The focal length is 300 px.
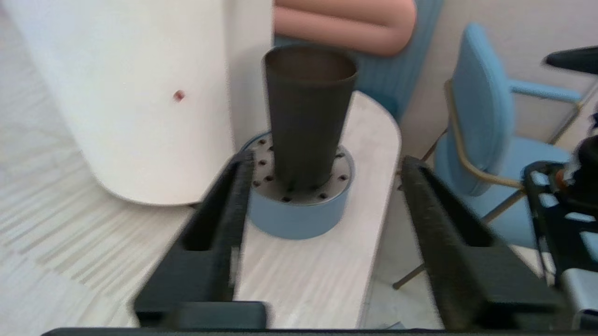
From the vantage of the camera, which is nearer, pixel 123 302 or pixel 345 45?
pixel 123 302

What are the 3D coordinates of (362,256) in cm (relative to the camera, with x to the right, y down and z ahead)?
(6.3, 8.6, 30.9)

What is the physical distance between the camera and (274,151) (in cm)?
29.9

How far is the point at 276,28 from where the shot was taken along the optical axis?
1073 millimetres

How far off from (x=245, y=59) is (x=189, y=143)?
91 mm

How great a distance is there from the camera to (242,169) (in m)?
0.123

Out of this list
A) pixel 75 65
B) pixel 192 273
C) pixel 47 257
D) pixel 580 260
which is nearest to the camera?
pixel 192 273

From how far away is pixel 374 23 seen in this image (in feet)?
3.364

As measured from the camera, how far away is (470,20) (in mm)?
1025

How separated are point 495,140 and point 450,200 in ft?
2.095

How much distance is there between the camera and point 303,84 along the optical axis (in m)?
0.225

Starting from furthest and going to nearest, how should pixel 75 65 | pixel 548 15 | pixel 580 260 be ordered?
pixel 548 15 → pixel 580 260 → pixel 75 65

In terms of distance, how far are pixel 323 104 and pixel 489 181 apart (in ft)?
1.992

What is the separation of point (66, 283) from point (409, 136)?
131.7 centimetres

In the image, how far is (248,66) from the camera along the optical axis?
282mm

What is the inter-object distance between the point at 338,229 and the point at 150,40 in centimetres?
24.7

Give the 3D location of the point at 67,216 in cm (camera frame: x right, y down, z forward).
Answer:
(-24.9, 4.7, 32.4)

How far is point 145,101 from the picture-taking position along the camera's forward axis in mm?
241

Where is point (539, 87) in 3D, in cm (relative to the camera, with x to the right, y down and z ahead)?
(79.5, -28.2, 100.6)

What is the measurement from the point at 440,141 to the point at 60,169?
1149 mm

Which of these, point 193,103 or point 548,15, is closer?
point 193,103

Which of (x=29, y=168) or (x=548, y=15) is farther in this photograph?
(x=548, y=15)

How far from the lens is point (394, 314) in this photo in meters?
1.019
